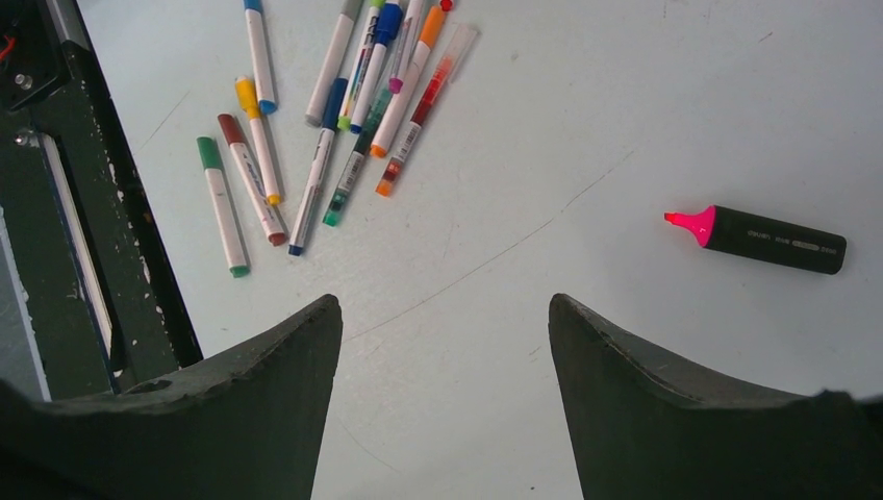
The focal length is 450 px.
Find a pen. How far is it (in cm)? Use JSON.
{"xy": [446, 70], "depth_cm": 33.2}
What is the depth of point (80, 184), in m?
0.398
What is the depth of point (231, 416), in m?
0.074
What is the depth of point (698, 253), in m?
0.285
